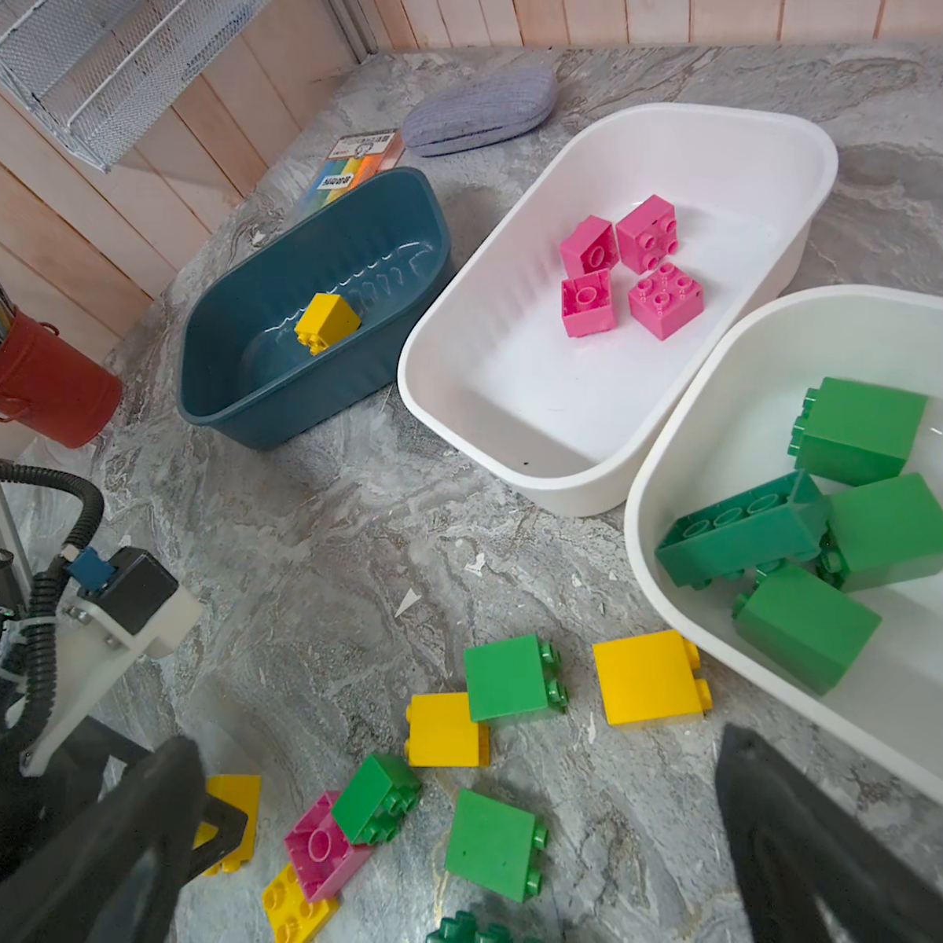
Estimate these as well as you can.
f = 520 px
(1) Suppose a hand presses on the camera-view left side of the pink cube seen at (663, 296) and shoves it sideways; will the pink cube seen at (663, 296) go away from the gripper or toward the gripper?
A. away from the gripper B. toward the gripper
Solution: A
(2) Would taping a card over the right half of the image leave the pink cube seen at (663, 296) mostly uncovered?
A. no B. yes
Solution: A
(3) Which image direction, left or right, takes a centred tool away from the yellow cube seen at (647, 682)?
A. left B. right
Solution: A
